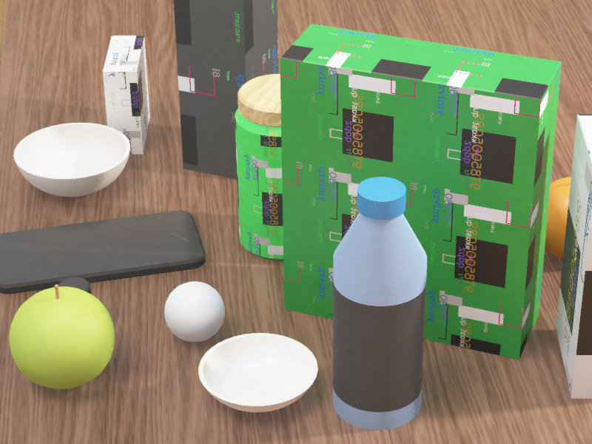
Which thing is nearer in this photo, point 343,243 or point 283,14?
point 343,243

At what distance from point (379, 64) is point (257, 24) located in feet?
0.812

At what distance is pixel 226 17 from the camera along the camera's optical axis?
1.191 metres

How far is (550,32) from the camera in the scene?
150.9 centimetres

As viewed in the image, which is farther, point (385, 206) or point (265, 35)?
point (265, 35)

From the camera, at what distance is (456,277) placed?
1.035 metres

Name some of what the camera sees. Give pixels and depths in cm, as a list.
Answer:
- box (447, 163): 99.2 cm
- bottle (379, 311): 93.9 cm

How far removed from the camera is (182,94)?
1244 mm

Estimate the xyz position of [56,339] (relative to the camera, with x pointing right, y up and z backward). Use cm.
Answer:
(-15.7, -7.7, -98.9)

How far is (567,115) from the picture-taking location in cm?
135.8

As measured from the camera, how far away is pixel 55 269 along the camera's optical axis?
1140 mm

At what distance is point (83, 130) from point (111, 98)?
0.124 feet

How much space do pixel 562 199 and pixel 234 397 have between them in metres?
0.298

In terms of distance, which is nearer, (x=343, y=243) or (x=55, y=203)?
(x=343, y=243)

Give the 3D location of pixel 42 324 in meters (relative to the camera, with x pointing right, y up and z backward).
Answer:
(-0.167, -0.067, -0.993)

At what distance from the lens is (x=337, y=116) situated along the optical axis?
1.005 m

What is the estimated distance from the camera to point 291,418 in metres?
1.000

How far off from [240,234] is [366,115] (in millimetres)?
212
